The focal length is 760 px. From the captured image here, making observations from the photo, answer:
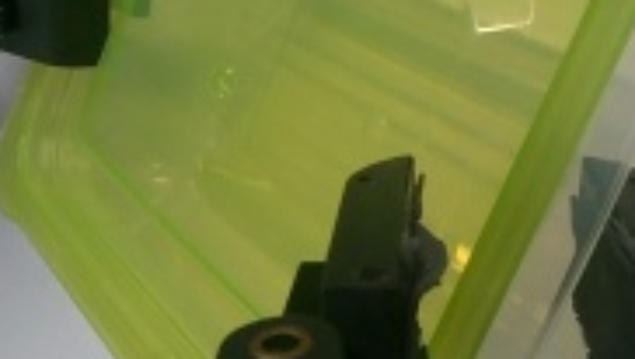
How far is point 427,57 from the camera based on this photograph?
16.3cm

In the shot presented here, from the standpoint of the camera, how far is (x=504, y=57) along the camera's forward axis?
0.488 feet

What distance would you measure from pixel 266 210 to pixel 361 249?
0.356 ft

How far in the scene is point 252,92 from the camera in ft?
0.622

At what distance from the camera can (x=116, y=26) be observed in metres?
0.210

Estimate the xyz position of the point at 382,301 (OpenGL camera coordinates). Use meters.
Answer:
(0.006, -0.012, -0.072)

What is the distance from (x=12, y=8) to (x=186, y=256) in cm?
6.8

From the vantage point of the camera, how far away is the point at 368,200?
89mm

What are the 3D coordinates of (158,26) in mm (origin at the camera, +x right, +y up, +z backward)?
(-39, 39, -200)

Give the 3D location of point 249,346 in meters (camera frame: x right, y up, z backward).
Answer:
(-0.006, -0.016, -0.073)

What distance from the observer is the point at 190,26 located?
196mm

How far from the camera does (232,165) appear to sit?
192mm

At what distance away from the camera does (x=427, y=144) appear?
0.162 m

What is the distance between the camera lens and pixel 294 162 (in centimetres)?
18.3
